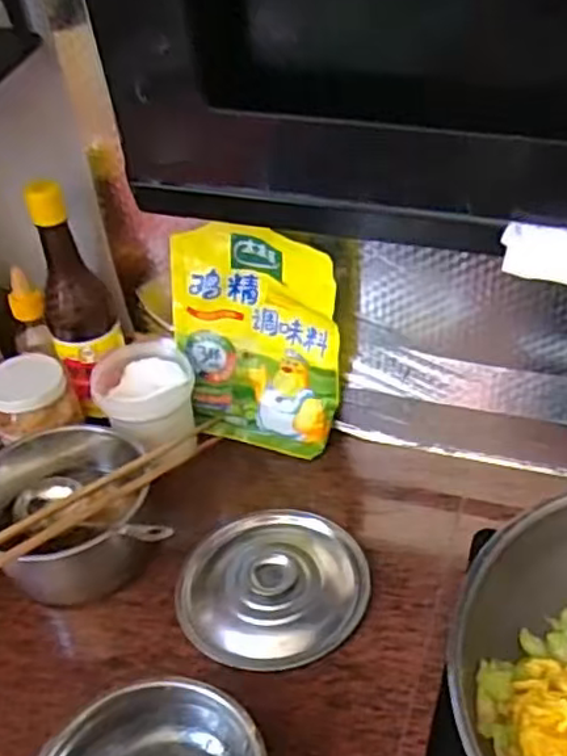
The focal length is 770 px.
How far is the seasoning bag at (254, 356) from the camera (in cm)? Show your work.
Edges: (257, 227), (257, 447)
Real size ≈ 21.5 cm
Size in pixels = 447 − 227 = 220 px
Distance from the camera = focal length × real size ÷ size in pixels = 770 × 21.5 ÷ 220 = 75.2 cm
